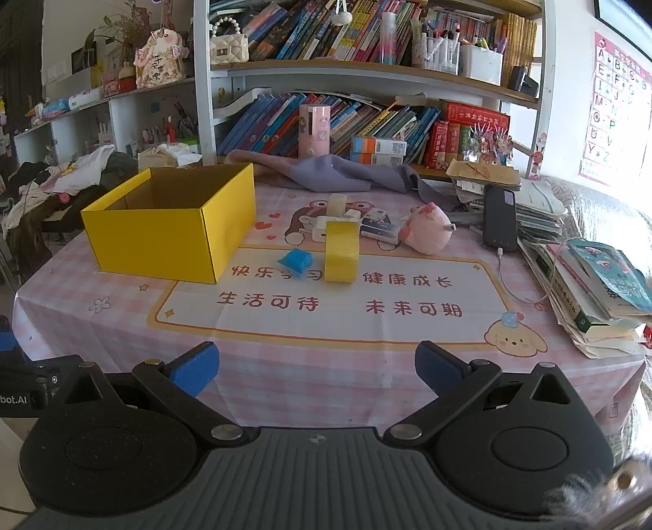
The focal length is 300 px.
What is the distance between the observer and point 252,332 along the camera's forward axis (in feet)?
1.154

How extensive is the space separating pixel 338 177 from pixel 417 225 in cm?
29.1

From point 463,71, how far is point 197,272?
30.02 inches

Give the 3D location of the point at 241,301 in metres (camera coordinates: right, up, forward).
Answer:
(-0.097, -0.039, 0.396)

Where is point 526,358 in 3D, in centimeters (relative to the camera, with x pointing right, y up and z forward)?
(27.1, -11.2, 30.9)

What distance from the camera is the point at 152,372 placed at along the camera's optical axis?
3.14 inches

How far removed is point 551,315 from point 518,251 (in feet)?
0.616

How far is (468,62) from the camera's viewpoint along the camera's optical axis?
554 mm

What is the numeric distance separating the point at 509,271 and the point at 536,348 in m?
0.184

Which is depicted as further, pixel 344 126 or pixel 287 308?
pixel 344 126

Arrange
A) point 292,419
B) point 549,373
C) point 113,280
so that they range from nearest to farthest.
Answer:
point 549,373 → point 292,419 → point 113,280

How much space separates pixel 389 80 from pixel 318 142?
359 mm

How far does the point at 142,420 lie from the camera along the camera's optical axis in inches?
2.13

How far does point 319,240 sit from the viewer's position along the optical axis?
20.71 inches

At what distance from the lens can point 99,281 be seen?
41.9 cm

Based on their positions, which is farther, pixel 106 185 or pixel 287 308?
pixel 106 185

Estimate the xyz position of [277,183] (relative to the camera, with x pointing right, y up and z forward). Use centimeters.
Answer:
(-9.4, 22.3, 74.5)

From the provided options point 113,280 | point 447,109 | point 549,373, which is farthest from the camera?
point 447,109

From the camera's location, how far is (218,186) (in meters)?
0.552

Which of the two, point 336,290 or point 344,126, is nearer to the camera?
point 336,290

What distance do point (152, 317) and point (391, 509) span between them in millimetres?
400

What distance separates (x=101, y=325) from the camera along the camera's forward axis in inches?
13.55

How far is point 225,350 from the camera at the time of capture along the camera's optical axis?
1.079ft
